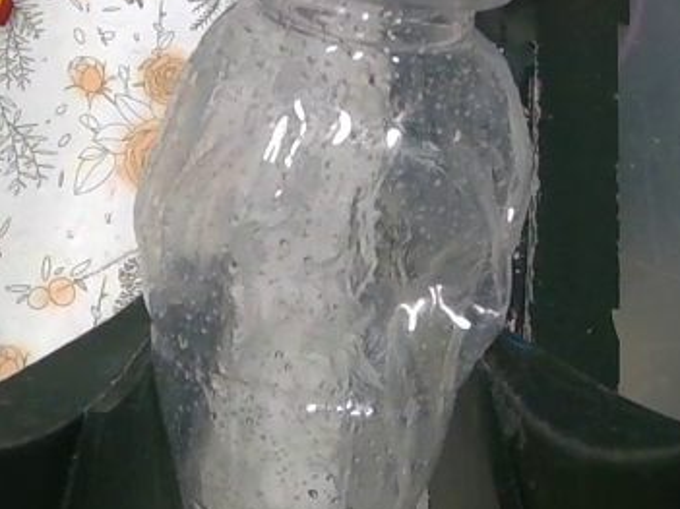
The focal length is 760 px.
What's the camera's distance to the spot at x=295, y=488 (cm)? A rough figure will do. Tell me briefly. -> The camera sees the spot at x=295, y=488 at a depth of 9 cm.
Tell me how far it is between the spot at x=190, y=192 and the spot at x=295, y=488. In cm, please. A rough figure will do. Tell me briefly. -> Between the spot at x=190, y=192 and the spot at x=295, y=488, the distance is 4 cm.
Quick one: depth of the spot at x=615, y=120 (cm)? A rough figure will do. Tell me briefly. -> The spot at x=615, y=120 sits 44 cm from the camera.
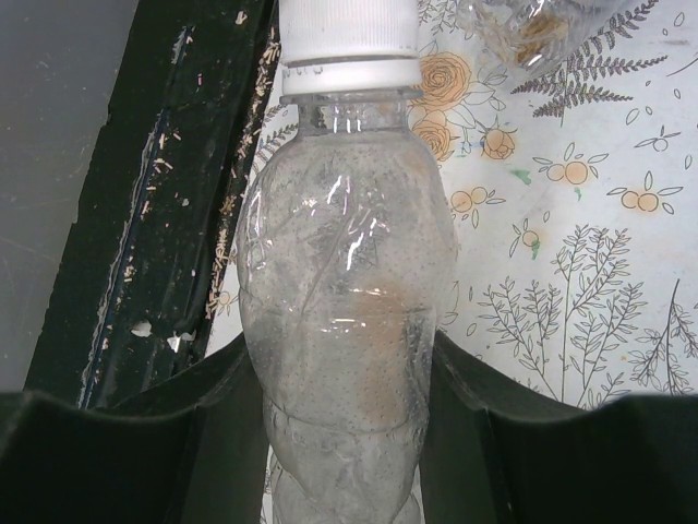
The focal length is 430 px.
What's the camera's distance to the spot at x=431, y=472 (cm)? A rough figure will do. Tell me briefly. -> The camera sees the spot at x=431, y=472 at a depth of 10 cm.
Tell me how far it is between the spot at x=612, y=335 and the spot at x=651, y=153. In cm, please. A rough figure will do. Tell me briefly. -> Between the spot at x=612, y=335 and the spot at x=651, y=153, the distance is 10 cm.
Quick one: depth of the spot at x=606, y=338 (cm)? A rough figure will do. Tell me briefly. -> The spot at x=606, y=338 sits 21 cm from the camera.
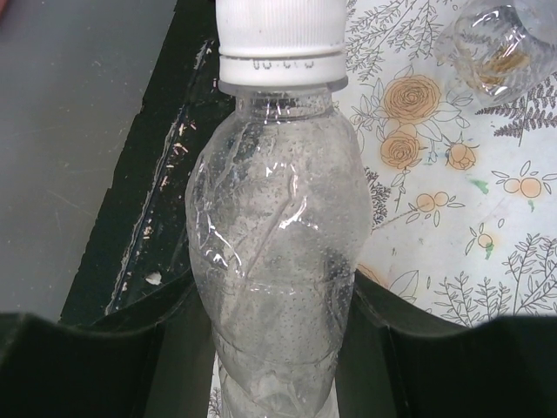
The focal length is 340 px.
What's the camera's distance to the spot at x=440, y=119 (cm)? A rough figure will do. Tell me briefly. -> The camera sees the spot at x=440, y=119 at a depth of 24 cm.
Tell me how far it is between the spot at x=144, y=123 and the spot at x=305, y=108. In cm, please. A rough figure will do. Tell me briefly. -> Between the spot at x=144, y=123 and the spot at x=305, y=108, the distance is 31 cm.
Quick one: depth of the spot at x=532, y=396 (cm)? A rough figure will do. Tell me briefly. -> The spot at x=532, y=396 sits 3 cm from the camera.
